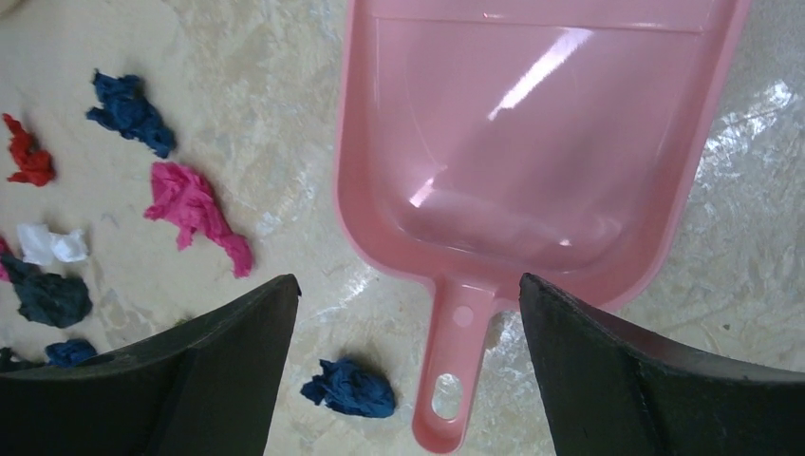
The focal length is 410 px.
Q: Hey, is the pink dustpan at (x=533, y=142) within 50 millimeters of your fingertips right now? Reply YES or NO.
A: NO.
